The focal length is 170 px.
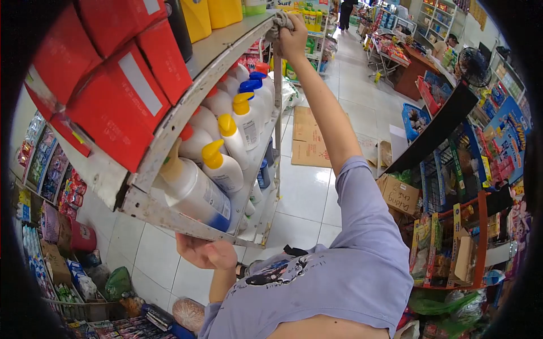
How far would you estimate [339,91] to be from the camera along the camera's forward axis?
1943 mm

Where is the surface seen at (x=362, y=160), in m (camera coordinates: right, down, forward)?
(0.138, -0.019, 0.246)

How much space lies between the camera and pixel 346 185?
0.796 feet

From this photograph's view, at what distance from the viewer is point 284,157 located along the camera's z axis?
1585 millimetres

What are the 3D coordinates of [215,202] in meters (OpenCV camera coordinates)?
(-0.098, 0.051, 0.277)

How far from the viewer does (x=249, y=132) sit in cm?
38.2

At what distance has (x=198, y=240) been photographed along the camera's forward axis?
21.6 centimetres

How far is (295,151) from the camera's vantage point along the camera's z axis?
157.2cm

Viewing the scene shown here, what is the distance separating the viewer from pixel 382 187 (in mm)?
1067

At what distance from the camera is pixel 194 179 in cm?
21.1

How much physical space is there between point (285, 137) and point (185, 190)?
151.7 cm

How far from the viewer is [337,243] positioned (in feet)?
0.849

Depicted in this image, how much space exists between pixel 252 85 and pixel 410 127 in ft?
3.577

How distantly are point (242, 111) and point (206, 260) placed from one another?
0.903 ft

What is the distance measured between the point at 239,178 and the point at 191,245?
189 millimetres

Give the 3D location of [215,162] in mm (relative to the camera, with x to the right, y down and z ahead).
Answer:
(-95, -16, 271)

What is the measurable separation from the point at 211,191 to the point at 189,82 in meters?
0.183
